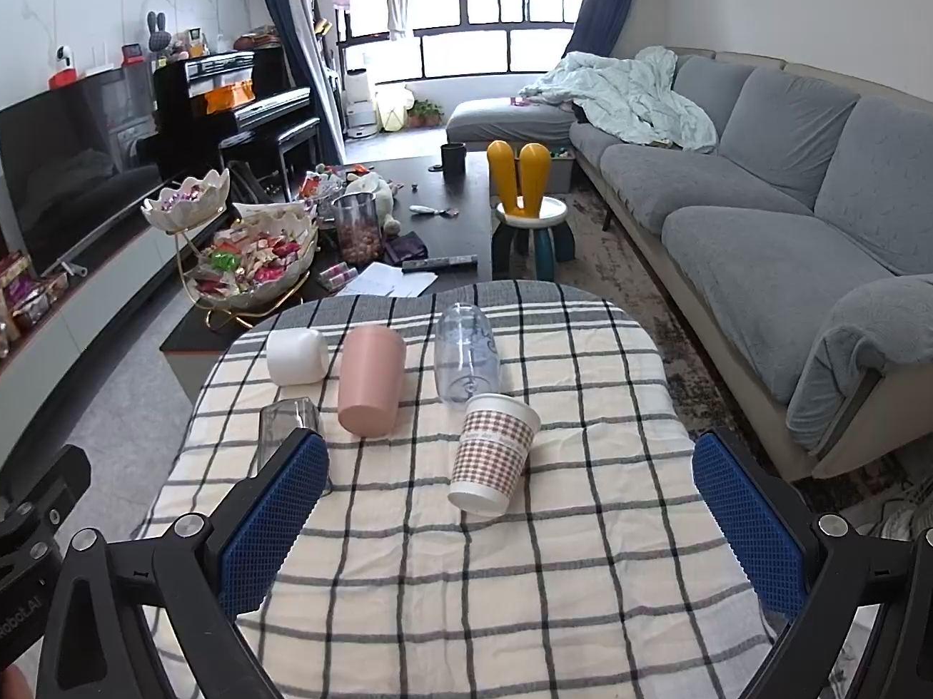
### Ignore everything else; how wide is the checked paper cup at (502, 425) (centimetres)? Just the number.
5.8

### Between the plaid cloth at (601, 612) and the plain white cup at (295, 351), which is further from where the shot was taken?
plain white cup

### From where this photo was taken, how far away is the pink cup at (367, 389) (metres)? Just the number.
0.411

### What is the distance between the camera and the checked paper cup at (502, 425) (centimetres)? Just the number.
36.7

